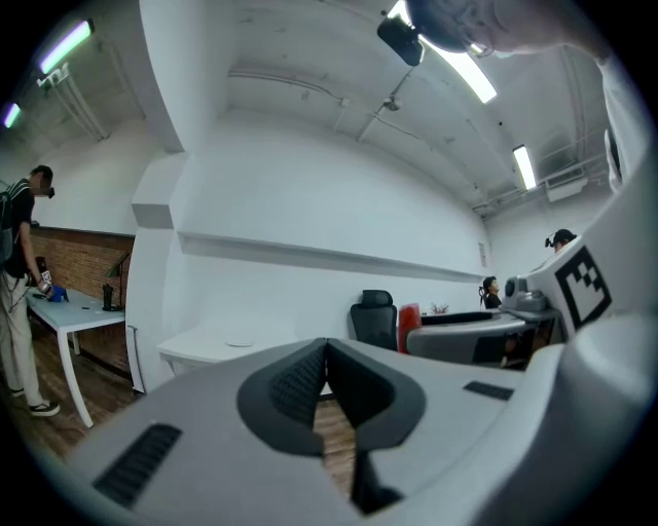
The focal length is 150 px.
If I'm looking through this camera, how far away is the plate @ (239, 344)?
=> 0.81 meters
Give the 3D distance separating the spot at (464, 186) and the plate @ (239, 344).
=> 3.93 meters
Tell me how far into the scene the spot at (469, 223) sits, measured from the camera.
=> 2.45 meters
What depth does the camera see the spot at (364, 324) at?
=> 1.32 meters
